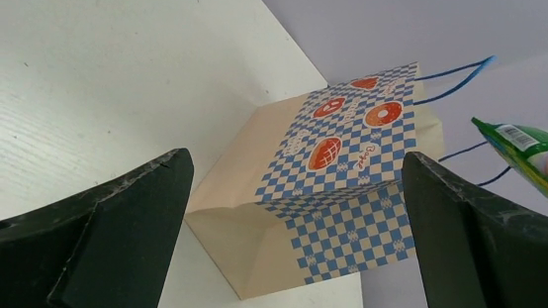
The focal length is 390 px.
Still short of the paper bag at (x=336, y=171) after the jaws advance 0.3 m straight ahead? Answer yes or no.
No.
